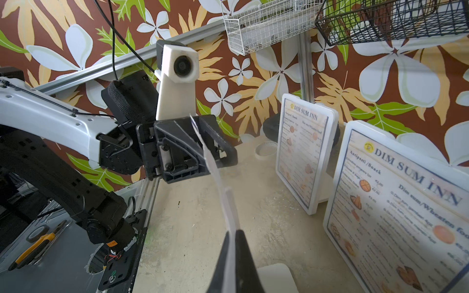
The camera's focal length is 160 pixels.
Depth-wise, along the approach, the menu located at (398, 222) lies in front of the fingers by 7 centimetres.
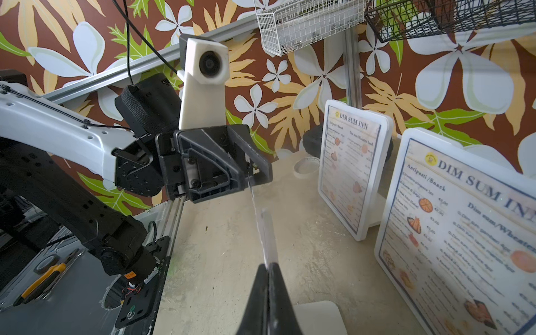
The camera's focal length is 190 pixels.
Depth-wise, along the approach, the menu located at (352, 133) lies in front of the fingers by 26 centimetres.
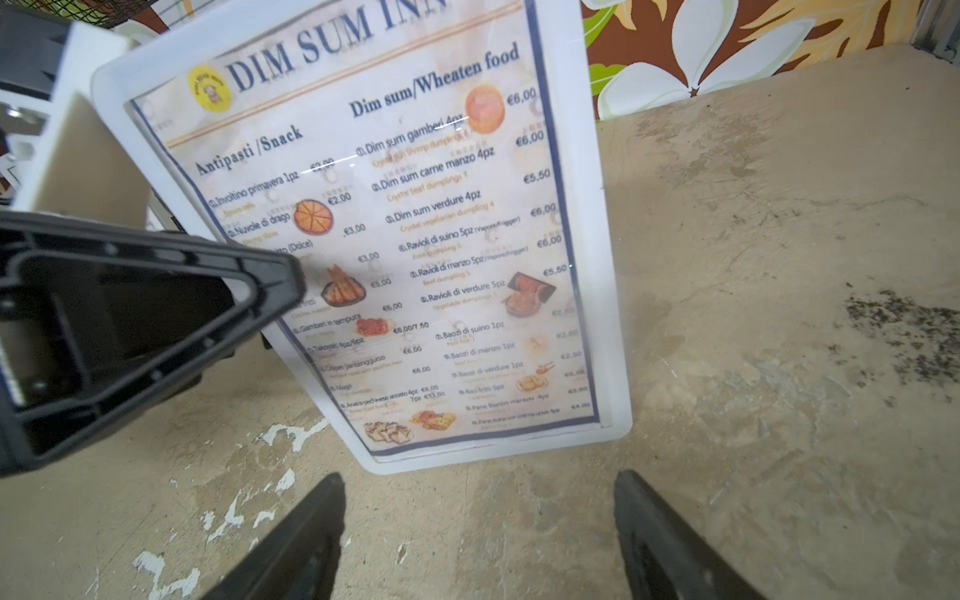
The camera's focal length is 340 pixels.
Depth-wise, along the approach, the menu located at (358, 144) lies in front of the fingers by 7 centimetres.
